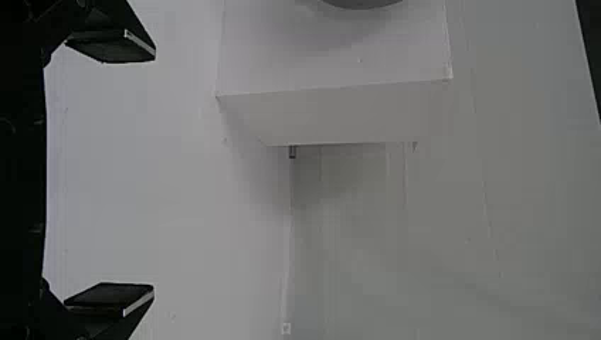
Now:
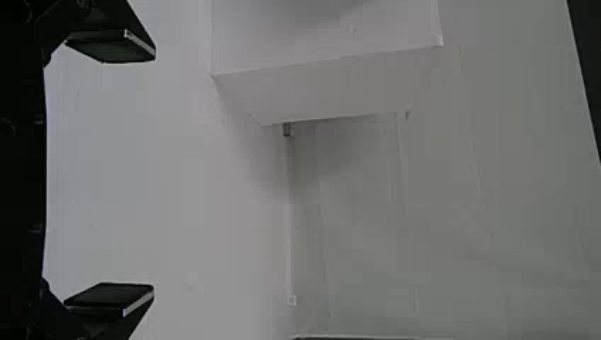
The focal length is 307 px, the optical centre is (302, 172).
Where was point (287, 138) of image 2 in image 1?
[292, 159]
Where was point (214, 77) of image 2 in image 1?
[218, 97]
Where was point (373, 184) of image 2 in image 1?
[376, 212]
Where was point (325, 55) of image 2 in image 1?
[330, 83]
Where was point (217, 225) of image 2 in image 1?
[209, 248]
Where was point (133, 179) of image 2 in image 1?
[121, 200]
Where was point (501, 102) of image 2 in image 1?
[512, 136]
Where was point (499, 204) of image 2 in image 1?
[507, 242]
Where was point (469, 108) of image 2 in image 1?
[479, 140]
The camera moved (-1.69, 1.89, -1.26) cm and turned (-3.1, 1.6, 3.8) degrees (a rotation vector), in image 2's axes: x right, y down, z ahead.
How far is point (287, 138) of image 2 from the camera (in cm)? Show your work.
Match in image 1: (292, 159)
Lens distortion: small
Without the rotation = (292, 159) rotated by (3.1, -1.6, -3.8) degrees = (282, 143)
Shift in x = 282 - 287 = -5 px, too small to triangulate
Estimated depth ~ 107.7 cm
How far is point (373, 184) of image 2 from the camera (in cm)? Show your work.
Match in image 1: (376, 212)
Lens distortion: small
Without the rotation = (376, 212) rotated by (3.1, -1.6, -3.8) degrees = (369, 190)
Shift in y = 190 - 184 = 6 px, too small to triangulate
Estimated depth ~ 100.0 cm
